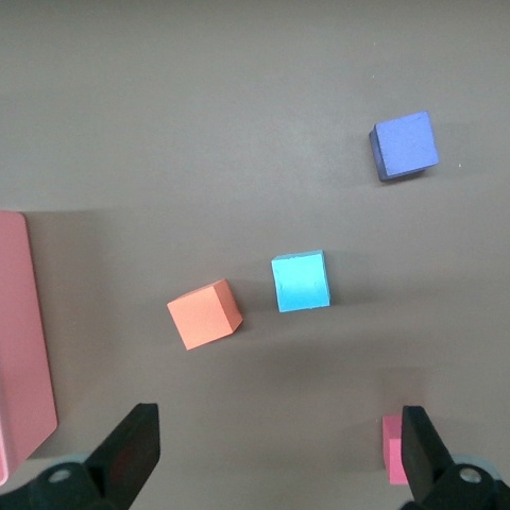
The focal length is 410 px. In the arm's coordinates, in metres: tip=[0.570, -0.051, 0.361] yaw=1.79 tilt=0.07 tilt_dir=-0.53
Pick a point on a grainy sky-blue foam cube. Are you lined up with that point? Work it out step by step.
Grainy sky-blue foam cube: at (301, 282)
Where the gripper would land: (311, 277)
Gap right in the picture ≈ -0.012 m
Gap up in the picture ≈ -0.006 m
Picture right, in the arm's axes = (cos(yaw), sin(yaw)) = (cos(1.79), sin(1.79)) = (-0.217, 0.976)
Picture up, in the arm's axes = (-sin(yaw), cos(yaw)) = (-0.976, -0.217)
Move = gap right × picture right + gap up × picture up = -0.012 × (-0.217, 0.976) + (-0.006) × (-0.976, -0.217) = (0.008, -0.010) m
Target = tip + move = (0.570, -0.051) + (0.008, -0.010) = (0.578, -0.061) m
Length of the move = √(0.008² + (-0.010)²) = 0.013 m
Lined up (within 0.02 m)? 0.013 < 0.02, so yes
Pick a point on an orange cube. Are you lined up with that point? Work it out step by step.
Orange cube: at (206, 316)
Where the gripper would land: (311, 277)
Gap right in the picture ≈ -0.121 m
Gap up in the picture ≈ -0.044 m
Picture right, in the arm's axes = (cos(yaw), sin(yaw)) = (cos(1.79), sin(1.79)) = (-0.217, 0.976)
Picture up, in the arm's axes = (-sin(yaw), cos(yaw)) = (-0.976, -0.217)
Move = gap right × picture right + gap up × picture up = -0.121 × (-0.217, 0.976) + (-0.044) × (-0.976, -0.217) = (0.069, -0.109) m
Target = tip + move = (0.570, -0.051) + (0.069, -0.109) = (0.639, -0.160) m
Length of the move = √(0.069² + (-0.109)²) = 0.129 m
Lined up (within 0.02 m)? 0.129 ≥ 0.02, so no
